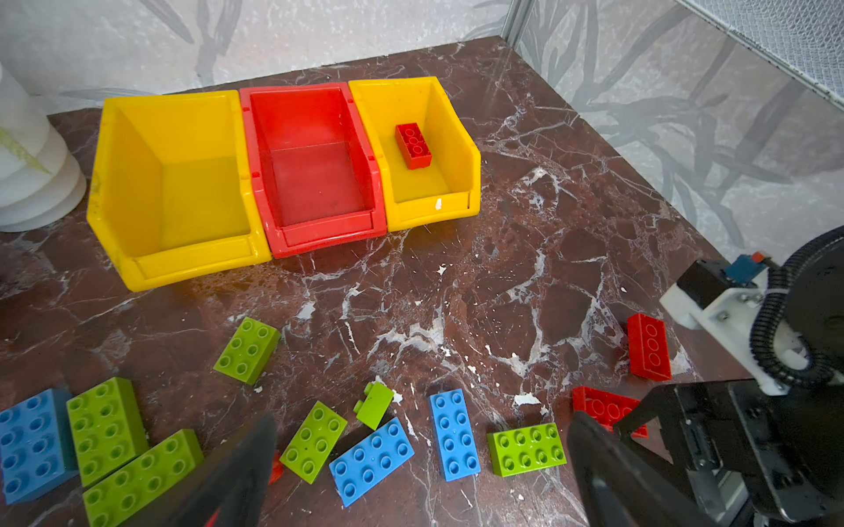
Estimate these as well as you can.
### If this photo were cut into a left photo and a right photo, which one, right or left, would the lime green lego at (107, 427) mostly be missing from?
right

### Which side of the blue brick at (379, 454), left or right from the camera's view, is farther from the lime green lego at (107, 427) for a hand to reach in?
right

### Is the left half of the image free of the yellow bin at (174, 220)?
no

